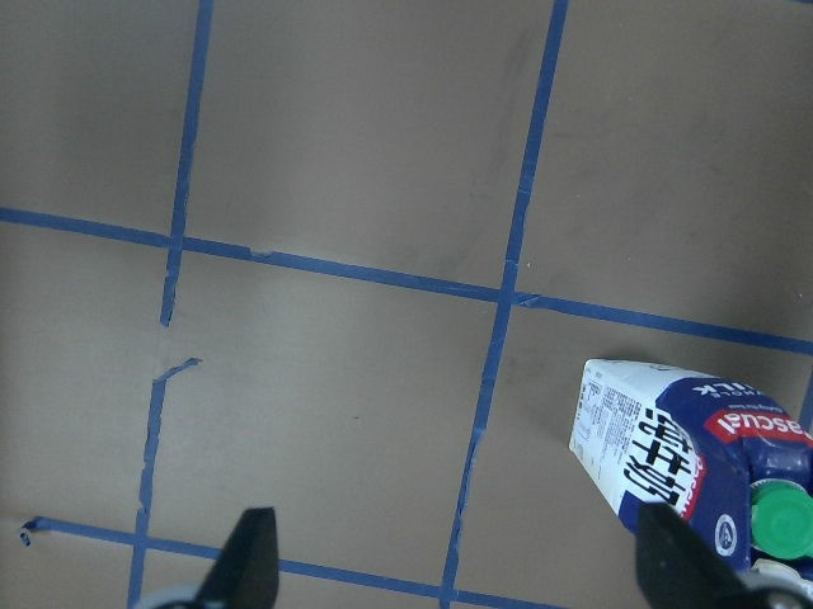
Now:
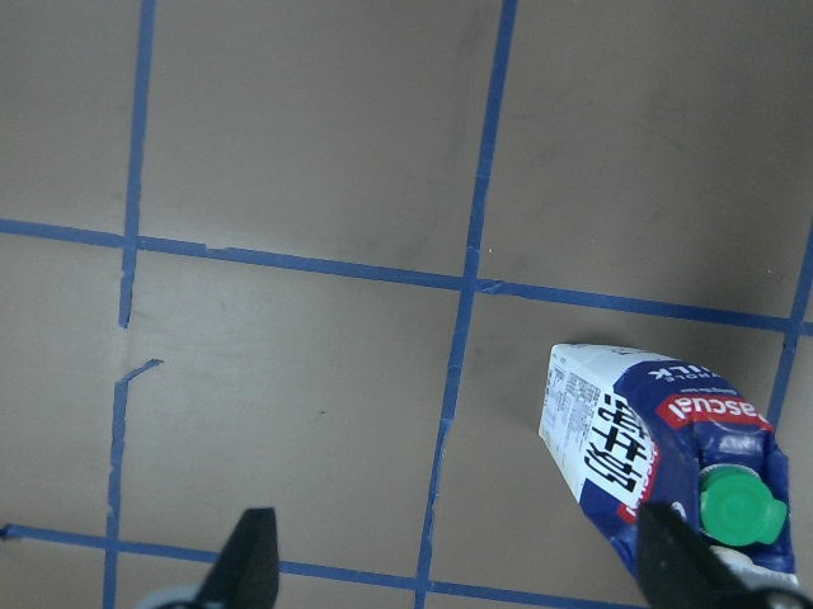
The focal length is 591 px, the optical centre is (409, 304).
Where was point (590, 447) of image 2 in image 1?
[630, 460]
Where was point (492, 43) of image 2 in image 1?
[539, 64]
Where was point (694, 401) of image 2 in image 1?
[742, 417]
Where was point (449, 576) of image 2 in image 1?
[474, 586]
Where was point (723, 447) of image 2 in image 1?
[772, 462]
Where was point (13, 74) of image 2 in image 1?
[70, 75]
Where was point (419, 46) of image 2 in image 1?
[468, 63]
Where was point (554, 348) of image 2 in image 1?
[588, 363]
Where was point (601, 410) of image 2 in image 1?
[642, 424]
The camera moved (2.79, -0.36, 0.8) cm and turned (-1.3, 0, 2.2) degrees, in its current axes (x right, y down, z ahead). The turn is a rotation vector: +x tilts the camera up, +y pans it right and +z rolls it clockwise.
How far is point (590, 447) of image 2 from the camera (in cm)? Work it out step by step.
Match in image 1: (630, 460)
Lens distortion: small
Without the rotation = (630, 460) rotated by (1.3, 0, -2.2) degrees = (634, 437)
Parallax in x = 634 - 590 = 44 px
Pixels from centre = 634 - 409 = 225 px
Depth = (focal length · move right - pixels from centre · move ahead) / parallax = (591 · 2.79 - 225 · 0.8) / 44 = (1648.89 - 180) / 44 = 1468.89 / 44 = 33.4 cm
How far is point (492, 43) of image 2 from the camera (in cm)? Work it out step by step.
Match in image 1: (539, 64)
Lens distortion: small
Without the rotation = (539, 64) rotated by (1.3, 0, -2.2) degrees = (531, 43)
Parallax in x = 531 - 492 = 39 px
Pixels from centre = 531 - 409 = 122 px
Depth = (focal length · move right - pixels from centre · move ahead) / parallax = (591 · 2.79 - 122 · 0.8) / 39 = (1648.89 - 97.6) / 39 = 1551.29 / 39 = 39.8 cm
